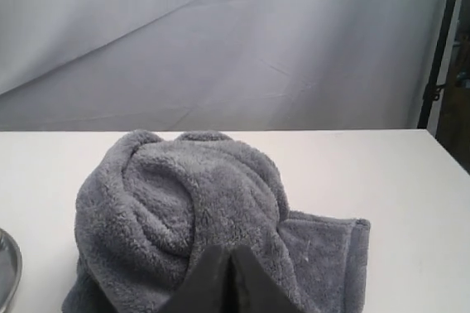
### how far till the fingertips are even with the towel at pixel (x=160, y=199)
0.204 metres

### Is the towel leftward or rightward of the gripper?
left

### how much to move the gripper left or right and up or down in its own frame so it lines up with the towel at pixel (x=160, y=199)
left 0.050 metres; down 0.055 metres

